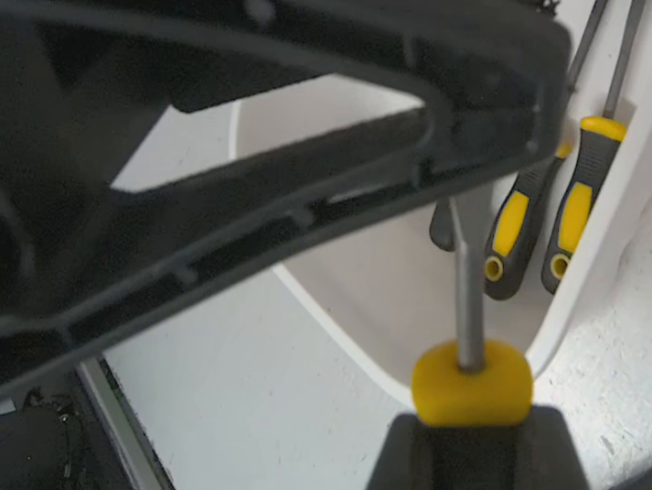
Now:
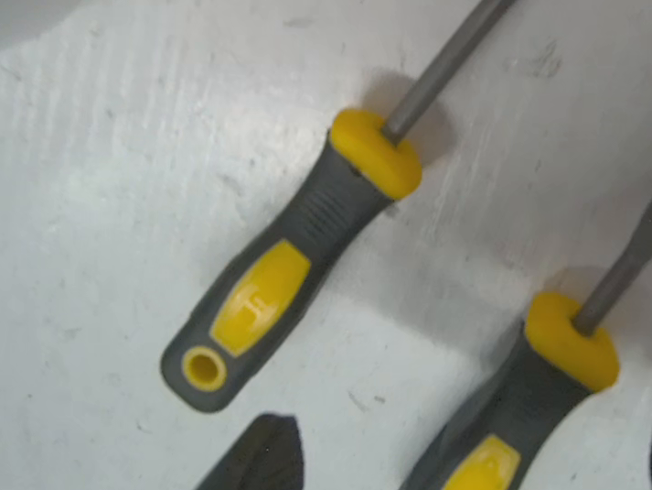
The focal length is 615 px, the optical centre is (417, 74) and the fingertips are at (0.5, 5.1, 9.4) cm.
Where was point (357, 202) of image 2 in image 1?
out of view
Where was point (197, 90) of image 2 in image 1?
[602, 386]
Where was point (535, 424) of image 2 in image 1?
out of view
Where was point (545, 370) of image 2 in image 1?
out of view
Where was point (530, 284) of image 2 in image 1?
out of view
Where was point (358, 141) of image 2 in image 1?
out of view
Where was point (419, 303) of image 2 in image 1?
out of view
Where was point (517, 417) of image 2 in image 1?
out of view
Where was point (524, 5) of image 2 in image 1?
out of view
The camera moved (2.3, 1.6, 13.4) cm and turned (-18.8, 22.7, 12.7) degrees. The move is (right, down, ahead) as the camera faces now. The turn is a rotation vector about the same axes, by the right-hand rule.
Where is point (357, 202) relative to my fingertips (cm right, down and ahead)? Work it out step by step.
In image 1: out of view, so can't triangulate
Estimated depth ~ 9.8 cm
Right of the camera = (x - centre x) * depth / focal length = (357 - 417) * 9.8 / 615 = -1.0 cm
Down from the camera = (y - centre y) * depth / focal length = (202 - 74) * 9.8 / 615 = 2.0 cm
From the fingertips = (right, down, depth) - fingertips = (-1.0, 2.0, 9.8) - (0.5, 5.1, 9.4) = (-1.5, -3.1, 0.4) cm
Between the fingers? no
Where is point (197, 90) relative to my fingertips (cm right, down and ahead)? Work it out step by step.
In image 1: (602, 386)
Lens distortion: small
Corrected for the turn = (602, 386) rotated by (18.8, -22.7, -12.7) degrees = (382, 137)
Disparity in x = 382 - 197 = 185 px
Pixels from centre = 382 - 417 = -35 px
Depth = (focal length * move right - pixels from centre * move ahead) / disparity = (615 * 2.3 - (-35) * 13.4) / 185 = (1414.5 - (-469)) / 185 = 1883.5 / 185 = 10.2 cm
Right of the camera = (x - centre x) * depth / focal length = (197 - 417) * 10.2 / 615 = -3.6 cm
Down from the camera = (y - centre y) * depth / focal length = (90 - 74) * 10.2 / 615 = 0.3 cm
From the fingertips = (right, down, depth) - fingertips = (-3.6, 0.3, 10.2) - (0.5, 5.1, 9.4) = (-4.1, -4.8, 0.8) cm
Between the fingers? no
